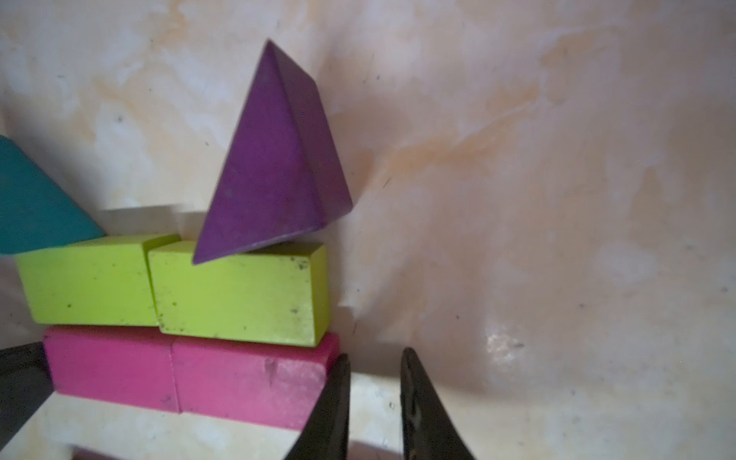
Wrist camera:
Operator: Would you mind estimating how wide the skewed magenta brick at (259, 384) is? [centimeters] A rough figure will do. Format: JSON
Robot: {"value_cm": 3}
